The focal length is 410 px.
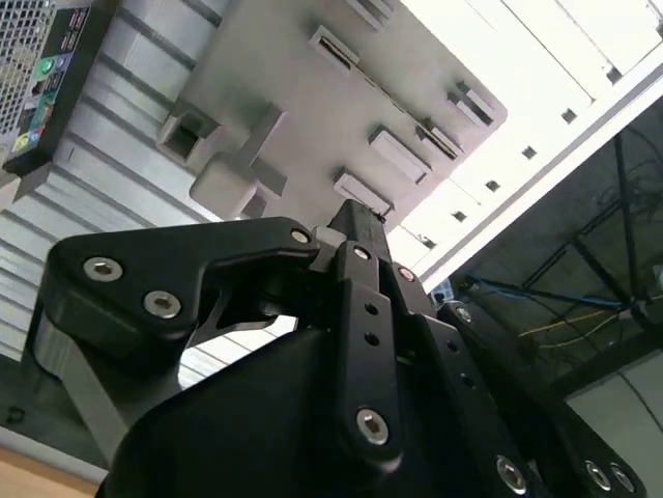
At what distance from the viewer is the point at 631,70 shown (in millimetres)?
312

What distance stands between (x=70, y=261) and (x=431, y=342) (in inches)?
2.89

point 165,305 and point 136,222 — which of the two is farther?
point 136,222

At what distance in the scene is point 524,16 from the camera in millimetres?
297

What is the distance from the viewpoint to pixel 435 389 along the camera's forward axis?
8.3 cm

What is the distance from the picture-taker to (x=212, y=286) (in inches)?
3.66

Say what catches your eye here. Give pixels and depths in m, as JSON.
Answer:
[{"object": "fixture plate", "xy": [301, 114], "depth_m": 0.334}]

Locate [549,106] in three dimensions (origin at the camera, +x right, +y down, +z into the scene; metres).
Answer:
(0.179, -0.114, 0.331)

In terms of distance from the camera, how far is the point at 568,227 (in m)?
1.300

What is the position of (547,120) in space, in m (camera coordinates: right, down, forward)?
(0.180, -0.104, 0.336)

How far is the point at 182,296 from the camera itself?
76 mm

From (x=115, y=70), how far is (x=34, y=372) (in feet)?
1.045

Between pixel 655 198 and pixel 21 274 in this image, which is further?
pixel 655 198

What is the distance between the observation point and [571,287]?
4.598 feet

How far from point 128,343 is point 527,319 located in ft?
5.254

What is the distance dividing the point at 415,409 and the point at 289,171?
0.985 feet

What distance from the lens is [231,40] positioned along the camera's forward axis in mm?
308

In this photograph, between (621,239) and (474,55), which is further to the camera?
(621,239)
